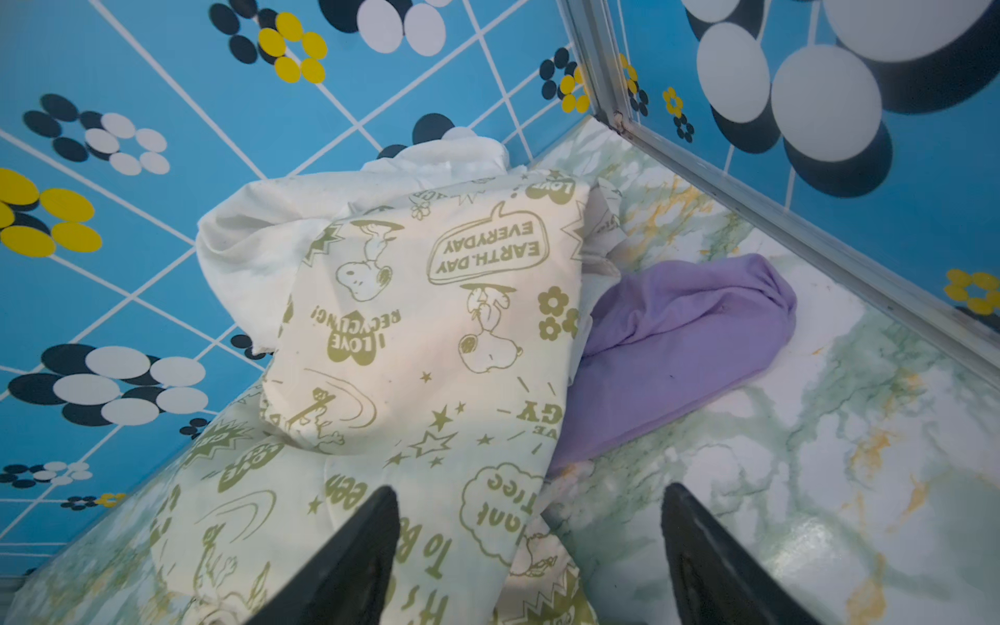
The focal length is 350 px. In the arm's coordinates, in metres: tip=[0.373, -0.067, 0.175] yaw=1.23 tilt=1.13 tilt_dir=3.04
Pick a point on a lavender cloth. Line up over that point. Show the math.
Lavender cloth: pixel (692, 326)
Spot straight below the gripper: (638, 535)
Offset right in the image ≈ 0.061 m
Offset up in the image ≈ 0.104 m
Image right, in the arm's axes = (cos(yaw), sin(yaw)) = (cos(1.23), sin(1.23)) = (0.334, 0.942)
Image up, in the arm's axes = (-sin(yaw), cos(yaw)) = (-0.942, 0.334)
Move = offset right * image right + offset up * image up = 0.061 * (0.334, 0.942) + 0.104 * (-0.942, 0.334) = (-0.078, 0.092) m
Goal = tip + move = (0.373, -0.067) + (-0.078, 0.092) = (0.295, 0.025) m
Distance to move = sqrt((-0.078)^2 + 0.092^2) = 0.121 m
Lined up to begin with (within 0.02 m)? 0.121 >= 0.02, so no
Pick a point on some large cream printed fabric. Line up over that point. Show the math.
Large cream printed fabric: pixel (414, 378)
Spot straight below the gripper: (638, 535)
Offset right in the image ≈ -0.089 m
Offset up in the image ≈ 0.068 m
Image right, in the arm's axes = (cos(yaw), sin(yaw)) = (cos(1.23), sin(1.23)) = (0.334, 0.942)
Image up, in the arm's axes = (-sin(yaw), cos(yaw)) = (-0.942, 0.334)
Move = offset right * image right + offset up * image up = -0.089 * (0.334, 0.942) + 0.068 * (-0.942, 0.334) = (-0.094, -0.061) m
Goal = tip + move = (0.373, -0.067) + (-0.094, -0.061) = (0.279, -0.128) m
Distance to move = sqrt((-0.094)^2 + (-0.061)^2) = 0.112 m
Lined up to begin with (within 0.02 m)? 0.112 >= 0.02, so no
